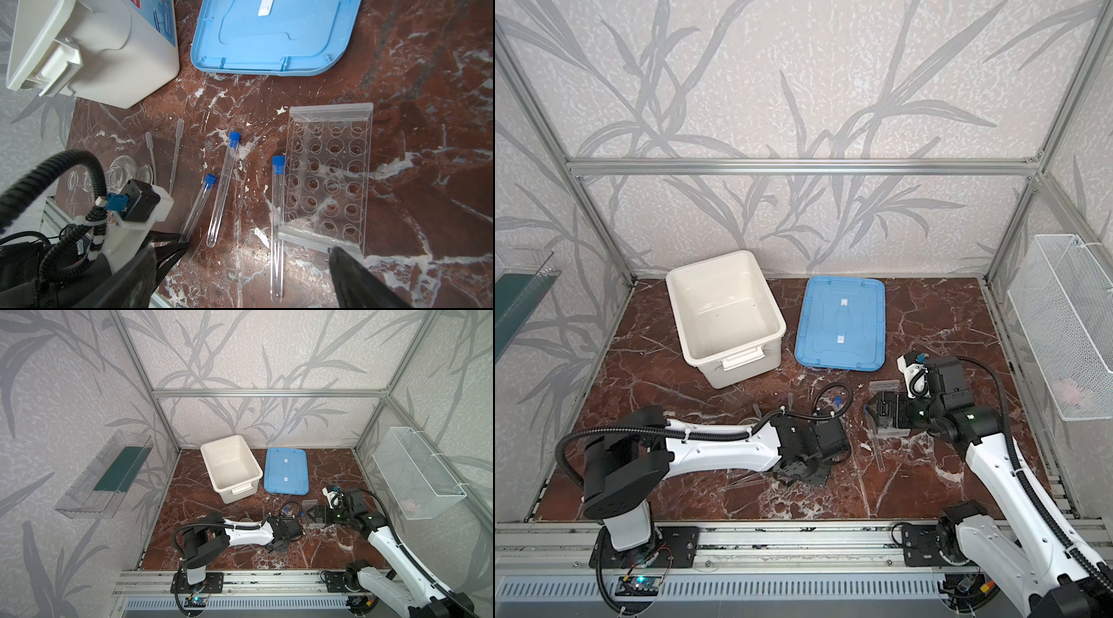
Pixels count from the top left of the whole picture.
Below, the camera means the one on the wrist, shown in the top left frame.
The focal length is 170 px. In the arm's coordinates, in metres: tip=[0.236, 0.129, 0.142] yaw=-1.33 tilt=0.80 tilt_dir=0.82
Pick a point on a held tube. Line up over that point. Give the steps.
Held tube: at (198, 205)
Going straight down, the gripper lands at: (292, 217)
Gap right in the picture ≈ -0.148 m
Gap up in the picture ≈ 0.008 m
Picture right, in the arm's axes = (cos(yaw), sin(yaw)) = (cos(-1.33), sin(-1.33)) = (0.238, -0.971)
Picture up, in the arm's axes = (-sin(yaw), cos(yaw)) = (0.971, 0.238)
Move = gap right × picture right + gap up × picture up = -0.148 × (0.238, -0.971) + 0.008 × (0.971, 0.238) = (-0.027, 0.146) m
Goal = tip + move = (0.236, 0.129) + (-0.027, 0.146) = (0.209, 0.275) m
Length of the move = √((-0.027)² + 0.146²) = 0.148 m
Lined up before the move (within 0.02 m)? 0.148 ≥ 0.02, so no
